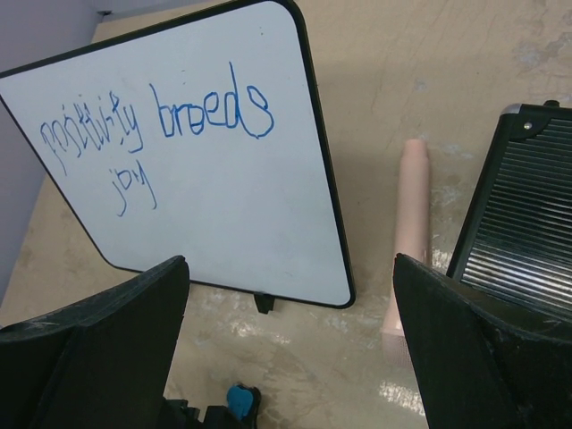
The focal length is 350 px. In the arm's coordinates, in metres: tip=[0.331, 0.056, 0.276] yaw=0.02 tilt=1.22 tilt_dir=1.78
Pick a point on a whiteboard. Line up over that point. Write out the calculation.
Whiteboard: pixel (175, 131)
Going straight down, the gripper lands at: (408, 301)
Error right in the picture ≈ -0.167 m
Error up in the picture ≈ 0.152 m
Picture right, in the arm's axes = (cos(yaw), sin(yaw)) = (cos(0.02), sin(0.02)) = (1.000, 0.020)
Picture up, in the arm's axes = (-sin(yaw), cos(yaw)) = (-0.020, 1.000)
Move = error right × picture right + error up × picture up = -0.167 × (1.000, 0.020) + 0.152 × (-0.020, 1.000) = (-0.170, 0.149) m
New position = tip + move = (0.331, 0.056) + (-0.170, 0.149) = (0.161, 0.205) m
Length of the move = √((-0.170)² + 0.149²) = 0.226 m
Lined up before the move (within 0.02 m)? 0.226 ≥ 0.02, so no
